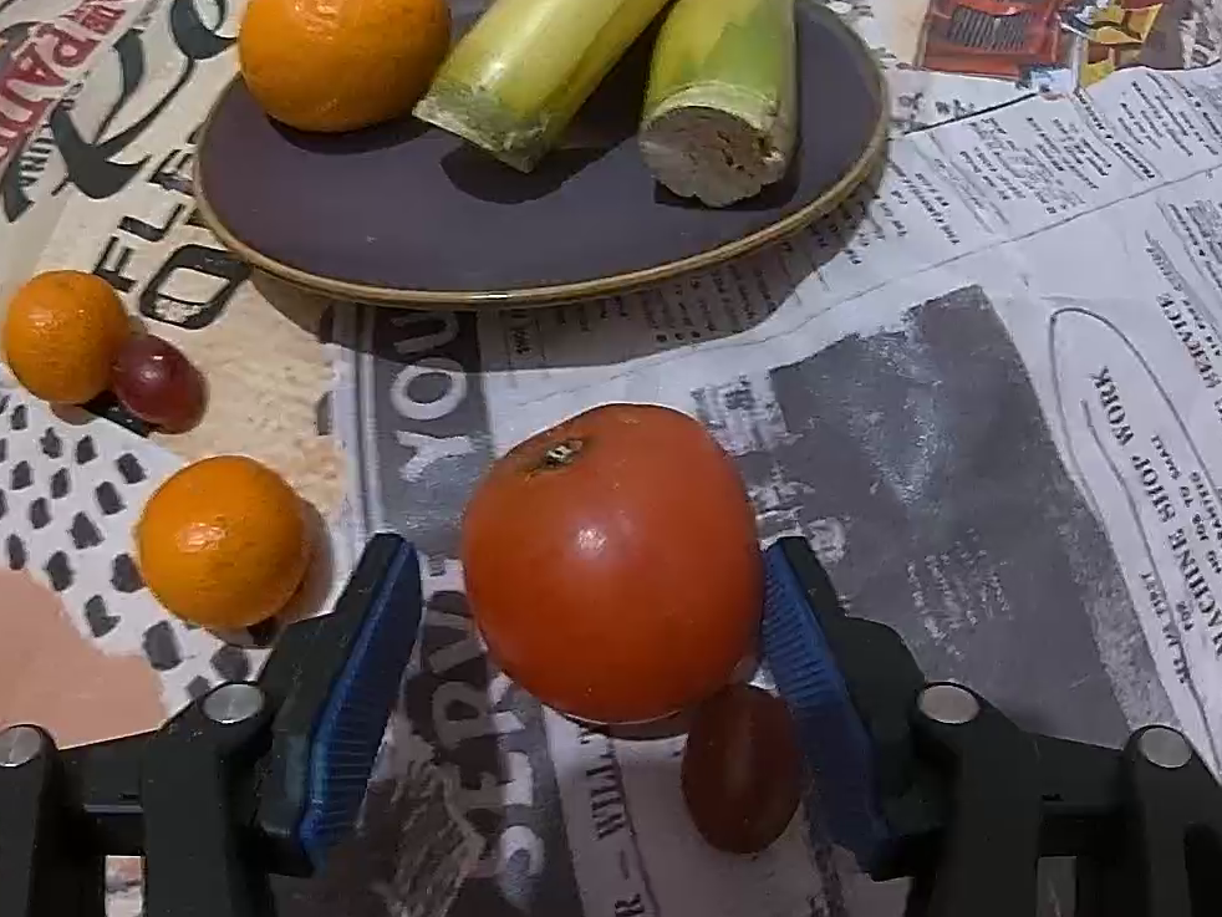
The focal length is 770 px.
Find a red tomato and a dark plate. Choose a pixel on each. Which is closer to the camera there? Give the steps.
Red tomato: pixel (609, 541), depth: about 9.7 cm
Dark plate: pixel (402, 209), depth: about 19.0 cm
Depths: 9.7 < 19.0
Answer: red tomato
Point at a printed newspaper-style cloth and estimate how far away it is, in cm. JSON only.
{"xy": [1114, 401], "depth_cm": 13.7}
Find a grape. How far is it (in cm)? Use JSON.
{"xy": [159, 383], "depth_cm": 16.2}
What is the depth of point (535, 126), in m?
0.173
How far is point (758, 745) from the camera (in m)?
0.107
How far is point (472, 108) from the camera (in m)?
0.168
